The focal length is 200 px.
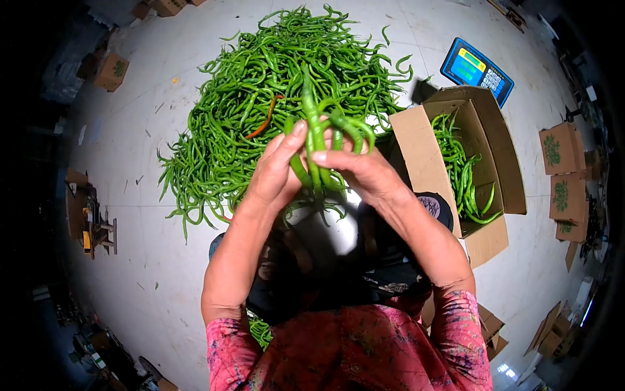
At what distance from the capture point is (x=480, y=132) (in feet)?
1.384

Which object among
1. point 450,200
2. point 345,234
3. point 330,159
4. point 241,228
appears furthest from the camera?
point 345,234

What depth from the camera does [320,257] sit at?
716mm

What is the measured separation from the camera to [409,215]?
0.249 meters

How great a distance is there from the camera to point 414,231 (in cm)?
25.6

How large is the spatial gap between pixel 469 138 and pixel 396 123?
0.936ft

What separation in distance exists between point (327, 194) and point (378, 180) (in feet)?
1.667

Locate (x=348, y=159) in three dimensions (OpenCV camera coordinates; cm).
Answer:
(3.4, -4.3, 22.6)

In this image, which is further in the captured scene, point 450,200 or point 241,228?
point 450,200

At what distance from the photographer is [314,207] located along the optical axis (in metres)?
0.741

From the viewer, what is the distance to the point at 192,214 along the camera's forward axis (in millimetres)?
762

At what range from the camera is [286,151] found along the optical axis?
230 mm

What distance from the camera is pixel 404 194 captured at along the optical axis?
9.51 inches

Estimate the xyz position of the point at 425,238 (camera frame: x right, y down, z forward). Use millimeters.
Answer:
(152, 59, 254)

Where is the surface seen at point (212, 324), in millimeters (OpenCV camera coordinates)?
(-171, 205, 242)

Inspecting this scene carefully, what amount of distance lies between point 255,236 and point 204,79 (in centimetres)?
101.3

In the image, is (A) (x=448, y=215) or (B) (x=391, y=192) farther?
(A) (x=448, y=215)

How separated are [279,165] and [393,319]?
1.053ft

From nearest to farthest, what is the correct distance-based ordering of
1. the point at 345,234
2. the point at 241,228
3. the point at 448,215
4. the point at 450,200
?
the point at 241,228 < the point at 448,215 < the point at 450,200 < the point at 345,234

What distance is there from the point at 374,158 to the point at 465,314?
0.881 feet

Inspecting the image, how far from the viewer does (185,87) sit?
81.8 cm

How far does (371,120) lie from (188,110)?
90.9 cm

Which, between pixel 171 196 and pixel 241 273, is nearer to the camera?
pixel 241 273
